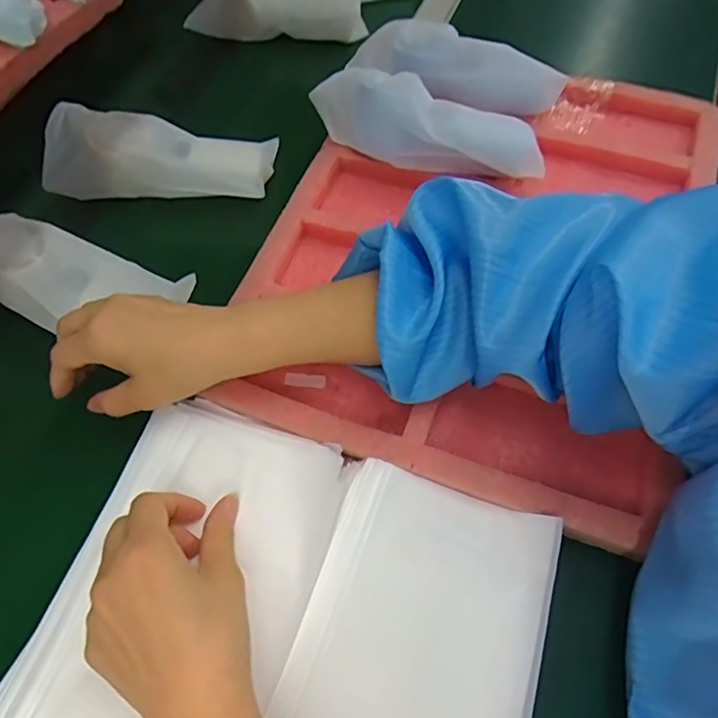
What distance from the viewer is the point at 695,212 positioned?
0.271 meters

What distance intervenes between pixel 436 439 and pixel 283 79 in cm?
52.3

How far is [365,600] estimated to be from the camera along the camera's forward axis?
0.345 meters

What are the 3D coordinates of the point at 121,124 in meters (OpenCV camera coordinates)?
(-0.215, -0.213, 0.505)

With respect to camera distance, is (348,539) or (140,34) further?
(140,34)

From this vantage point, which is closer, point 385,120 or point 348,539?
point 348,539

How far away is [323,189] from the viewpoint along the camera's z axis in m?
0.483

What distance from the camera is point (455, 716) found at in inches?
12.32

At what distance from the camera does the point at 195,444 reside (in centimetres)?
37.2

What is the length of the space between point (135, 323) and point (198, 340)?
4.4 centimetres

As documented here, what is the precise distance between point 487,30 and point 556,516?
53.45 inches

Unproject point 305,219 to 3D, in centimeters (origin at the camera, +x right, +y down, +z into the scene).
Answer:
(-4.5, -11.7, 46.7)

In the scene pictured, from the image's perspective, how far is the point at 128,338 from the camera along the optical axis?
34.0 cm

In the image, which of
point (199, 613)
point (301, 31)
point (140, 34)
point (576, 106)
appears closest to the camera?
point (199, 613)

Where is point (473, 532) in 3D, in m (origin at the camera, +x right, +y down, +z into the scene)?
(0.072, 0.109, 0.347)

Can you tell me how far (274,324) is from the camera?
1.151ft

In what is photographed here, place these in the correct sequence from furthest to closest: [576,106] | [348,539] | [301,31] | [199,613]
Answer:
[301,31] > [576,106] > [348,539] > [199,613]

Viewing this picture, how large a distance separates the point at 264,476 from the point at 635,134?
0.478m

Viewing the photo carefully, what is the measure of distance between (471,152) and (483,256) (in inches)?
6.72

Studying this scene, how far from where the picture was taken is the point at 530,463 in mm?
378

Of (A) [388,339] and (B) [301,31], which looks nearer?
(A) [388,339]

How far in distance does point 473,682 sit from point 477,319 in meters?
0.210

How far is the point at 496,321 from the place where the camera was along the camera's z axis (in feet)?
1.079
